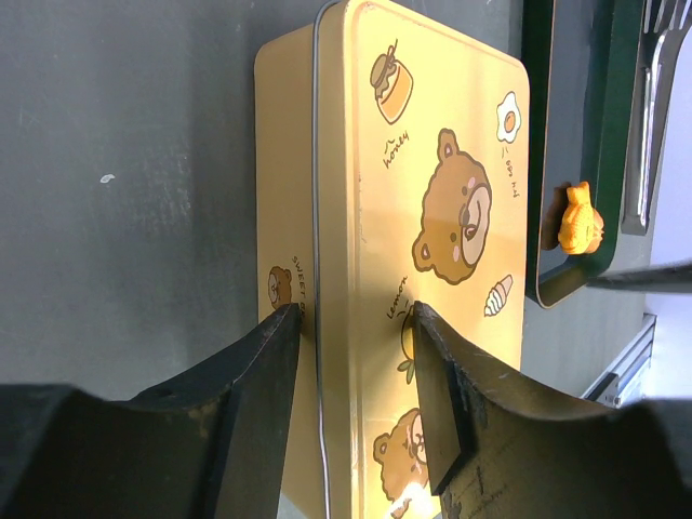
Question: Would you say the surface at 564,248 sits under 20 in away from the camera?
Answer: Yes

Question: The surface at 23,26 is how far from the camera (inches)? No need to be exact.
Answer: 4 in

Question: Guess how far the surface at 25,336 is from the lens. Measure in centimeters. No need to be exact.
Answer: 12 cm

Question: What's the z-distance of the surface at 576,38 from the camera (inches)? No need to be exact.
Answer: 13 in

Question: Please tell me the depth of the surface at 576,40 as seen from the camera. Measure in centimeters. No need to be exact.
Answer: 33 cm

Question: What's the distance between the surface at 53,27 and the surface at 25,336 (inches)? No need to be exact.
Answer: 3 in

